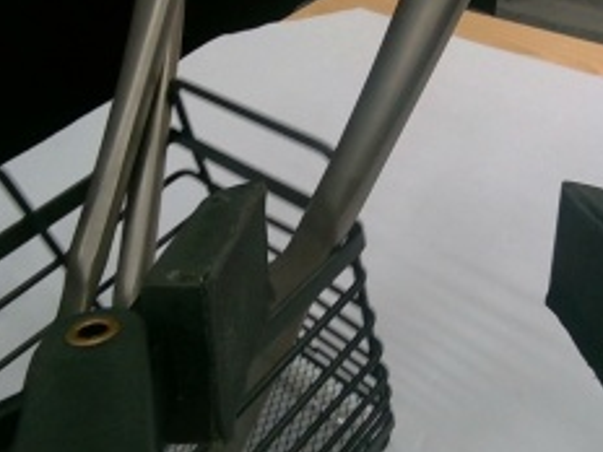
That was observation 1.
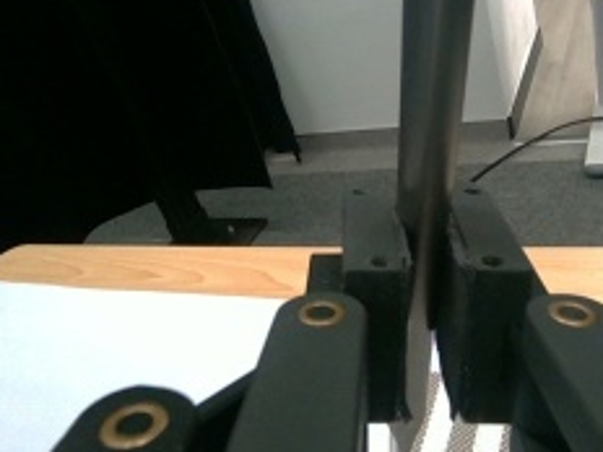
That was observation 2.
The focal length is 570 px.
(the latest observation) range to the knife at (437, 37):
0.073 m
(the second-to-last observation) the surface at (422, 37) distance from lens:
0.109 m
